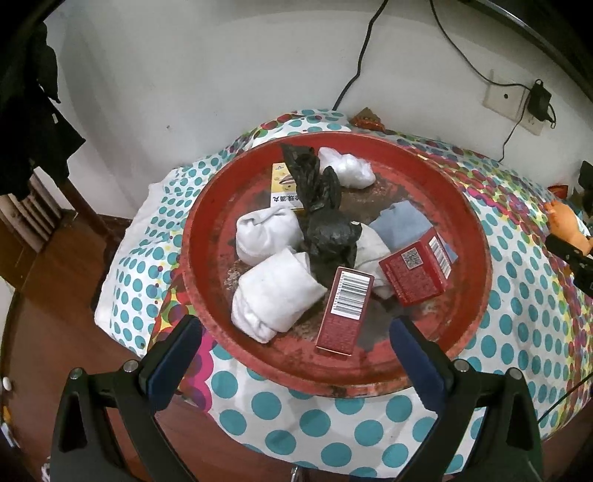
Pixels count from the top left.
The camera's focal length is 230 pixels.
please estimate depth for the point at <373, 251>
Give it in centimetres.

18.8 centimetres

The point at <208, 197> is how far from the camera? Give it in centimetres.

24.3 centimetres

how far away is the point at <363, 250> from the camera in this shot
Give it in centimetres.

19.0 centimetres

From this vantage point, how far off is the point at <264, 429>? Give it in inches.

5.6 inches

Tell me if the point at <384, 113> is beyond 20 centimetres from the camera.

Yes

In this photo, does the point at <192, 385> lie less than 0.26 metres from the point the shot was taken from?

Yes

